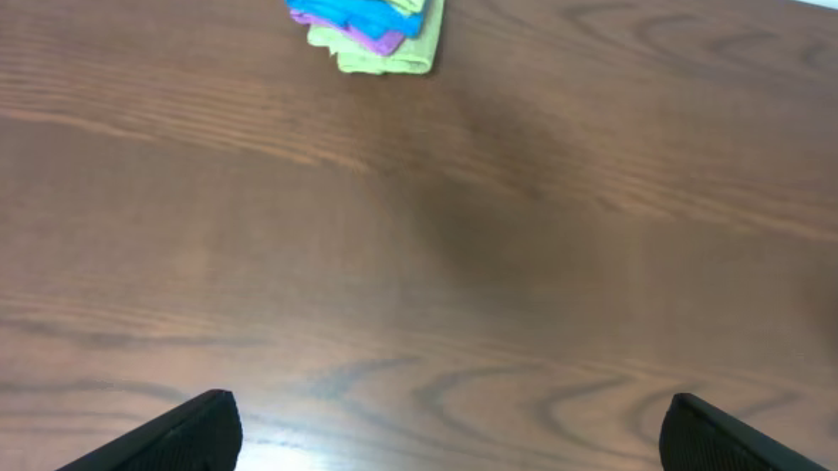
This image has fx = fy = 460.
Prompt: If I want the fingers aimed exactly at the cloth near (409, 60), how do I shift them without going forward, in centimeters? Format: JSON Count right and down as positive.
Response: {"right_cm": -3.8, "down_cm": -4.2}

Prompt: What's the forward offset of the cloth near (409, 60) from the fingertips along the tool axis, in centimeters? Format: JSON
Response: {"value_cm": 43.5}

